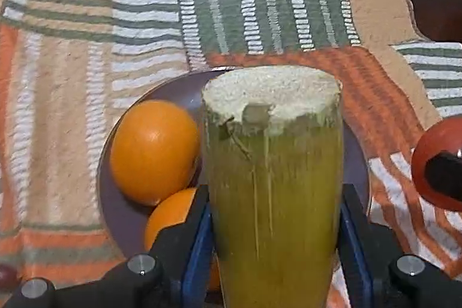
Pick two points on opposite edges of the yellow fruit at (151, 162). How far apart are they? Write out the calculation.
Real span ≈ 6.6 cm
Edge pixels: (142, 204), (166, 101)
Apparent span = √((166 − 142)² + (204 − 101)²) = 106 px
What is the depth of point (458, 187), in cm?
13.6
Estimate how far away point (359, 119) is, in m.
0.315
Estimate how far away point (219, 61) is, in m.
0.372
